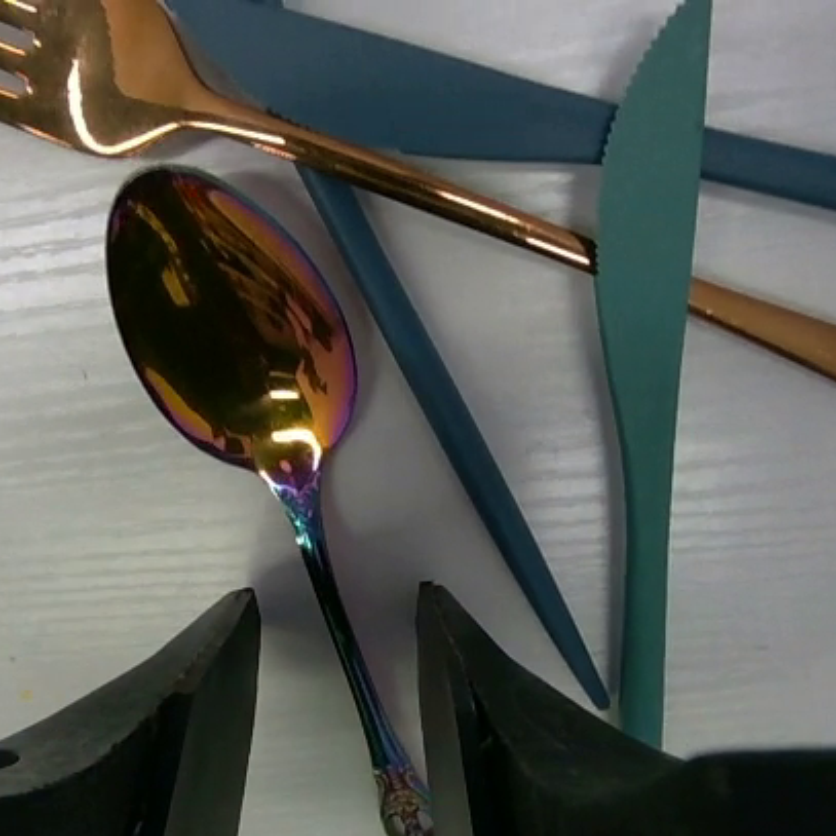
**Question:** Plotting raw top-origin pixel (x, y) centers on a standard y-up chart, which point sits nearer the chart's bottom, the fork @ (103, 81) or the spoon @ (226, 317)?
**Answer:** The fork.

**Question:** If the image were mistakenly rotated a full 360 degrees, which side of centre would the spoon @ (226, 317) land on, left or right?
**Answer:** Left.

**Question:** If a loop walks image rows from top to bottom, which of the spoon @ (226, 317) or the fork @ (103, 81) does it hit first?
**Answer:** The fork.

**Question:** To tow the spoon @ (226, 317) further from the centre of the photo, which side of it should the rope be tied to, left or right?
**Answer:** Left.

